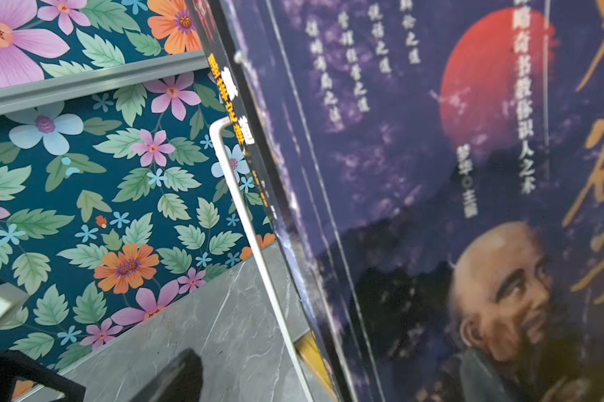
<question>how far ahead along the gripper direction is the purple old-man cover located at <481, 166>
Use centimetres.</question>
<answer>About 3.5 centimetres.</answer>
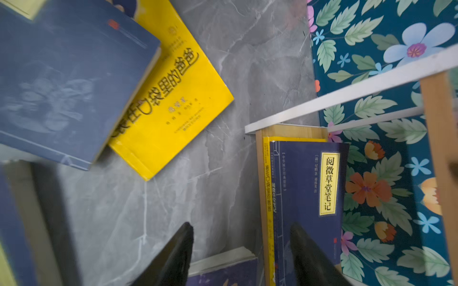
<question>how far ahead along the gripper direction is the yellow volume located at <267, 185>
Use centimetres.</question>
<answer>About 11.1 centimetres.</answer>
